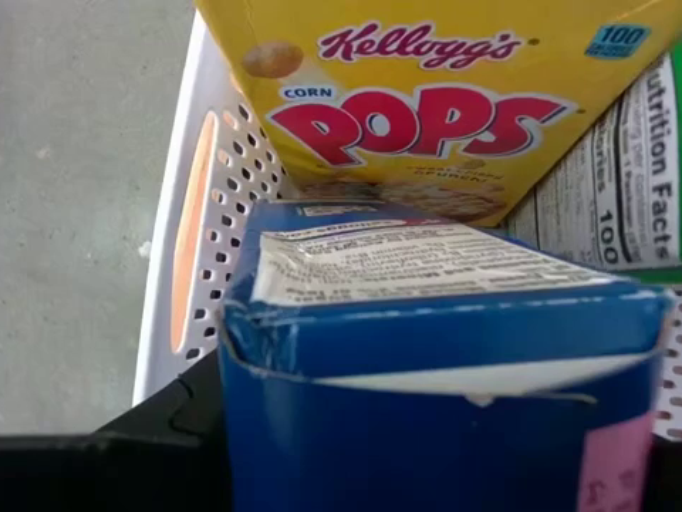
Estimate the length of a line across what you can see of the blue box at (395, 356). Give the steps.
Actual size ≈ 5.2 cm
Edge pixels: (219, 356), (661, 356)
Apparent size = 661 - 219 = 442 px
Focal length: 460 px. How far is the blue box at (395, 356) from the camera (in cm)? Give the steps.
Depth = focal length × actual size / apparent size = 460 × 5.2 / 442 = 5.4 cm
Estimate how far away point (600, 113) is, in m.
0.117
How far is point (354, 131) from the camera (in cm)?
13.6
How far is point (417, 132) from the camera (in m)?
0.134
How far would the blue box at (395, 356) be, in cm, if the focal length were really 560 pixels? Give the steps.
Depth = focal length × actual size / apparent size = 560 × 5.2 / 442 = 6.6 cm
